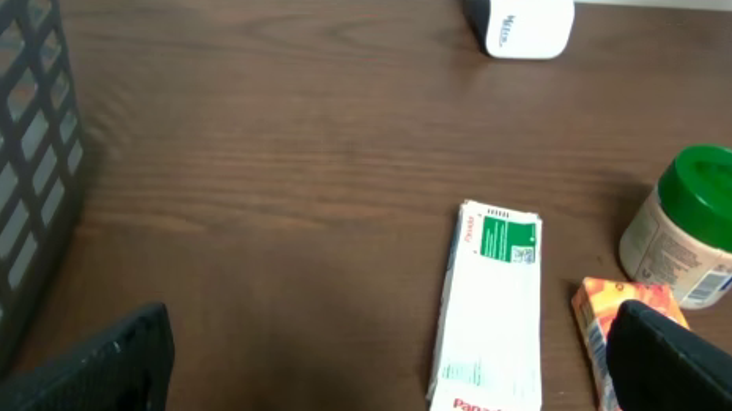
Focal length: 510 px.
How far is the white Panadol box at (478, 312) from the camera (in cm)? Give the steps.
True size ≈ 5.3 cm
Edges: (441, 308), (538, 321)
Apparent size = √((538 − 441)² + (321 − 308)²) = 98 px
Distance from the camera = focal length × true size / apparent size = 510 × 5.3 / 98 = 27.6 cm
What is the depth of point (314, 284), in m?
0.31
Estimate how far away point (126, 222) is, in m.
0.32
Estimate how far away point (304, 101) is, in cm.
43.7
